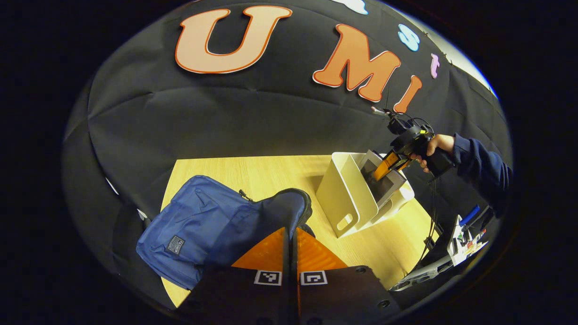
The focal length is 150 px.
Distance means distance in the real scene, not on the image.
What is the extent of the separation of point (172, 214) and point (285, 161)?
20.48 inches

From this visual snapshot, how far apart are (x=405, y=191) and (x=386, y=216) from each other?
145 millimetres

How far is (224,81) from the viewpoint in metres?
0.370

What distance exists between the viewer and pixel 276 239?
0.110m

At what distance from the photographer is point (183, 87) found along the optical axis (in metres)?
0.329

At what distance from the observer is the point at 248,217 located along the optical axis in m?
0.335

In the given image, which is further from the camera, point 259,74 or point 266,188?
point 266,188

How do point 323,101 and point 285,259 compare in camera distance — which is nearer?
point 285,259

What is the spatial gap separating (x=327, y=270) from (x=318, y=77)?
0.541 m

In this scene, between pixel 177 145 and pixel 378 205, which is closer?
pixel 378 205

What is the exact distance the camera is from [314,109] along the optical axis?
54.1cm

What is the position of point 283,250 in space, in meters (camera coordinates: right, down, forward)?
(-0.004, 0.073, 0.093)

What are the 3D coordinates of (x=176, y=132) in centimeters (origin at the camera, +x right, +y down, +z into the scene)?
(-41.9, -13.4, 44.1)

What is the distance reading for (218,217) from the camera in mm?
316

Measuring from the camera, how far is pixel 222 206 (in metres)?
0.339

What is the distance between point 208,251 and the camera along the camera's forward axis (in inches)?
9.59

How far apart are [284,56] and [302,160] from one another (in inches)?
20.28

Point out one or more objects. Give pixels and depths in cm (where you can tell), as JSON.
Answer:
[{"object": "bookshelf", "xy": [348, 193], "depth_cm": 38.5}, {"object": "clutter", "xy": [463, 236]}]
